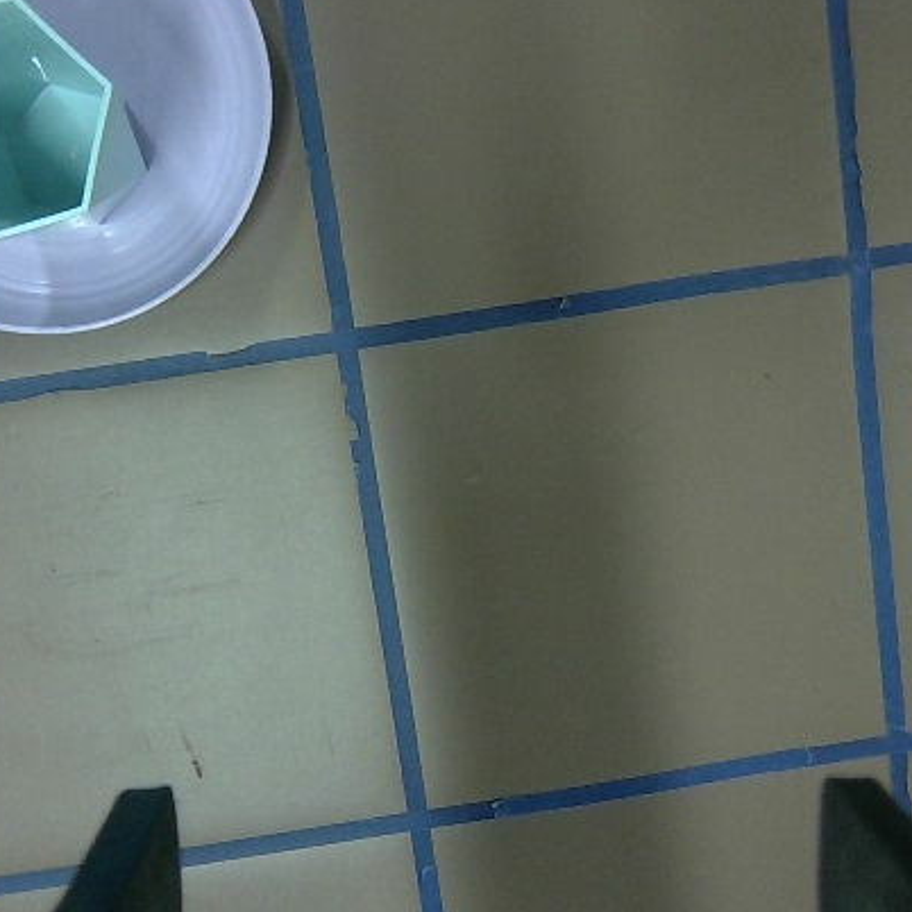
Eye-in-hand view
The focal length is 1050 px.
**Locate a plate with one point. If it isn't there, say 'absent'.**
(178,198)

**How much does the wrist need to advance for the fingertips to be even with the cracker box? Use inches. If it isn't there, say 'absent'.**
absent

